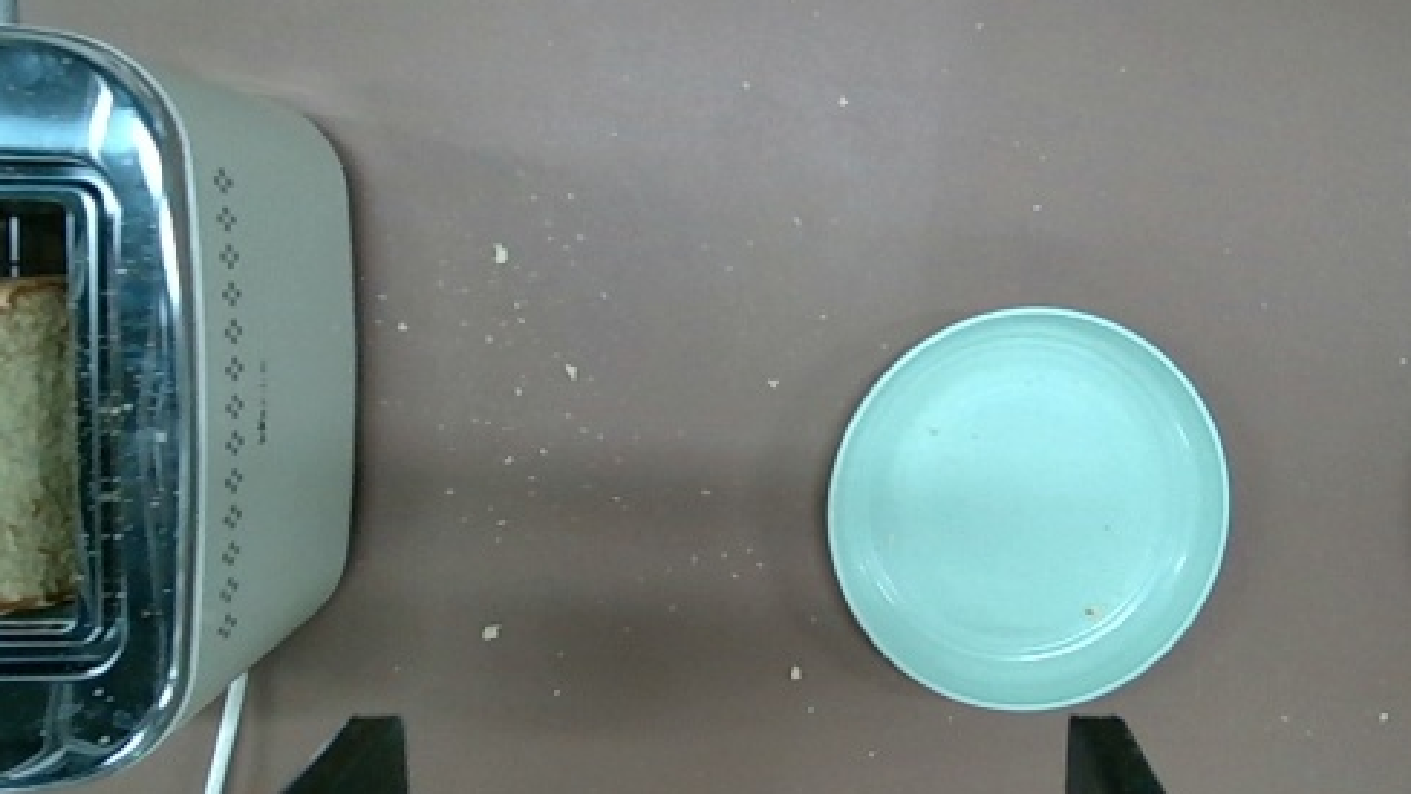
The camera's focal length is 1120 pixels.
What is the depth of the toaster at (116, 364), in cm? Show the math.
Real span ≈ 23.4 cm
Edge pixels: (116, 50), (116, 766)
Span in pixels = 766 − 50 = 716 px
Depth = focal length × real span ÷ span in pixels = 1120 × 23.4 ÷ 716 = 36.6 cm
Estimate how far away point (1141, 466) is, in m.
0.563
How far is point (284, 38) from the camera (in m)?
0.527
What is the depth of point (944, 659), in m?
0.555
